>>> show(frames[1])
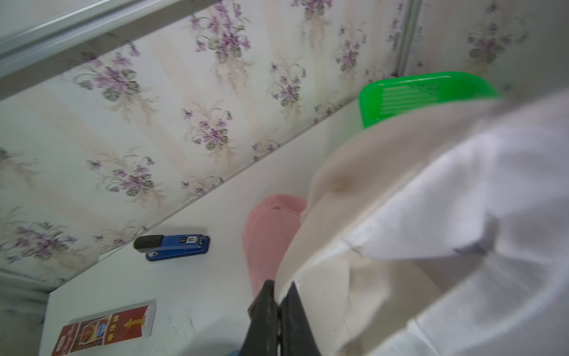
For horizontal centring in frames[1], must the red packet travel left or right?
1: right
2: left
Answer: 1
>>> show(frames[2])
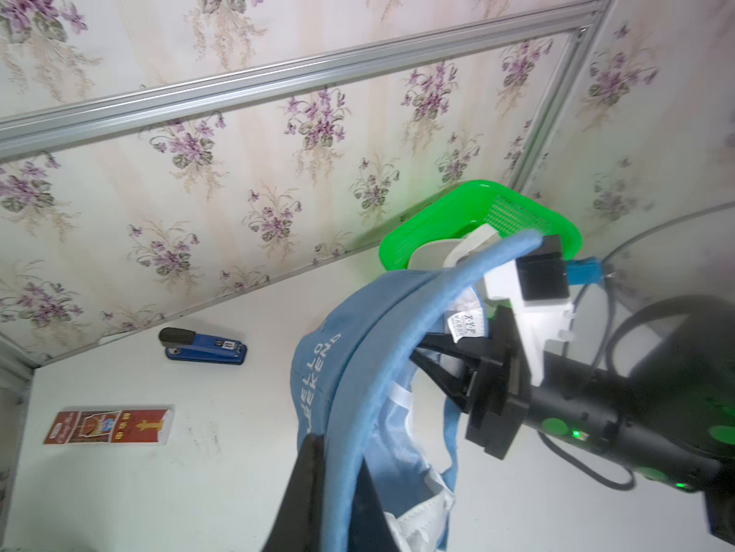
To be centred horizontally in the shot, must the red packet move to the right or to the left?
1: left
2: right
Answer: 2
